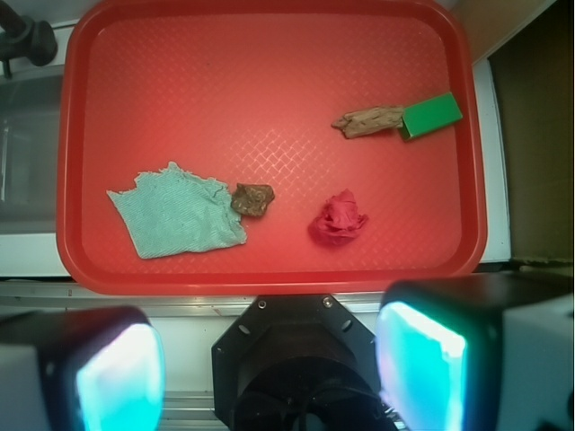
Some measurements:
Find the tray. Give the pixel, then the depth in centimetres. x=270, y=54, 29.1 centimeters
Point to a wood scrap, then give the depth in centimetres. x=368, y=121, 27.6 centimeters
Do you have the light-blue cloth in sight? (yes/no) Yes.
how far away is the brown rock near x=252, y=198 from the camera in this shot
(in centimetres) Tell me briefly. Estimated at 26.1 centimeters.
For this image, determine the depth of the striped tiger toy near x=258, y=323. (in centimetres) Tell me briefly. This image doesn't seem to have a striped tiger toy in it.
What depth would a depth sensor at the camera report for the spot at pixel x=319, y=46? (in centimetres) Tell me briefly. 29.3 centimeters.
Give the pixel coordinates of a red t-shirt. No red t-shirt in view, so I can't say.
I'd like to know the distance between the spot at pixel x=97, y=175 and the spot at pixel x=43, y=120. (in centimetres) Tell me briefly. Looks like 8.7 centimeters.
